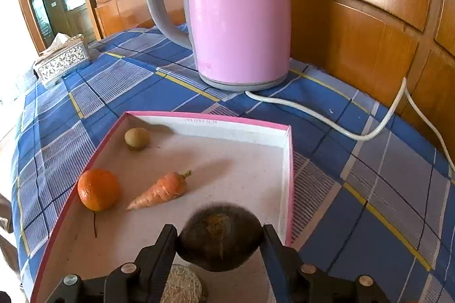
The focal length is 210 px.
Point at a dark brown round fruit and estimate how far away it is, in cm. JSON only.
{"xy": [221, 235], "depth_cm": 9.8}
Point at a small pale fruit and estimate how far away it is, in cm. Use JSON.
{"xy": [138, 138], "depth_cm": 20.0}
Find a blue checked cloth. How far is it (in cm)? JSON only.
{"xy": [382, 208], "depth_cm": 15.9}
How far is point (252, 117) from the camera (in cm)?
23.3
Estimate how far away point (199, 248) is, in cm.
9.8
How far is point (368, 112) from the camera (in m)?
0.23
